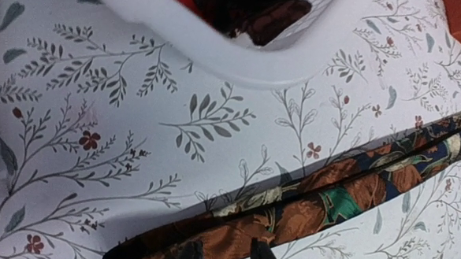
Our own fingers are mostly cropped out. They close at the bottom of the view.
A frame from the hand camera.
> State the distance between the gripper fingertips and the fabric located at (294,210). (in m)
Close to 0.092 meters.
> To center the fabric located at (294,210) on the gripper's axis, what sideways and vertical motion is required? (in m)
It's 0.046 meters right and 0.046 meters down in the gripper's frame.
